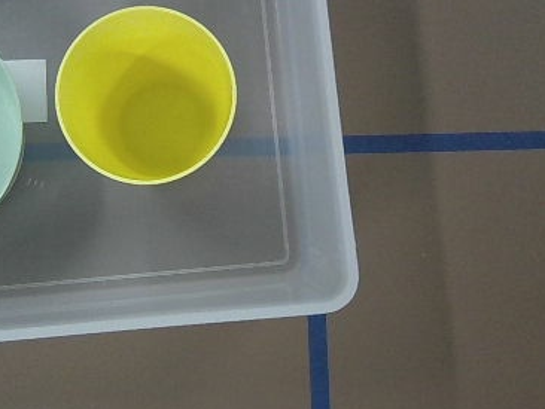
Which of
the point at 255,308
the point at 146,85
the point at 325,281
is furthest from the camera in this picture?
the point at 146,85

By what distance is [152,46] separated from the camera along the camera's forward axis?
32.7 centimetres

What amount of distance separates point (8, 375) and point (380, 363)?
196 millimetres

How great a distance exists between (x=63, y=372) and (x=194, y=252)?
93 mm

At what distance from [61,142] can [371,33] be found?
18.0 cm

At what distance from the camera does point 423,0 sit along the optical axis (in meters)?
0.386

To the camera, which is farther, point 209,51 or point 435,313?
point 435,313

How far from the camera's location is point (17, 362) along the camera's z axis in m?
0.360

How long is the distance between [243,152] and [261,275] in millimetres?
67

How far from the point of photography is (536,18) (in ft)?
1.281

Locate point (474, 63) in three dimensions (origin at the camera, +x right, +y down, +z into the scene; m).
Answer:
(0.111, -0.078, 0.387)

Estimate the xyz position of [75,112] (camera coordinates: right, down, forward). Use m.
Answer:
(-0.089, -0.042, 0.308)

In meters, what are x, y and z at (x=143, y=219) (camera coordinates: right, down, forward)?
(-0.069, 0.008, 0.369)

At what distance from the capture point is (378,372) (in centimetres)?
37.4

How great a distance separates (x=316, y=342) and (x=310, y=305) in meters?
0.104

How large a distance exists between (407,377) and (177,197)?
155 millimetres

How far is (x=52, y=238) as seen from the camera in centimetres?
36.4

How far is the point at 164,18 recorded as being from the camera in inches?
11.67

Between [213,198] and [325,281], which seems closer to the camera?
[325,281]

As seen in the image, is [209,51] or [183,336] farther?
[183,336]

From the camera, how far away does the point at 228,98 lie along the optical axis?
0.303m

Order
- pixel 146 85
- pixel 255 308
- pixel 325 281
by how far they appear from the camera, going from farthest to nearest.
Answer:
pixel 146 85 → pixel 325 281 → pixel 255 308

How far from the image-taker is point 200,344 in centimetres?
36.8
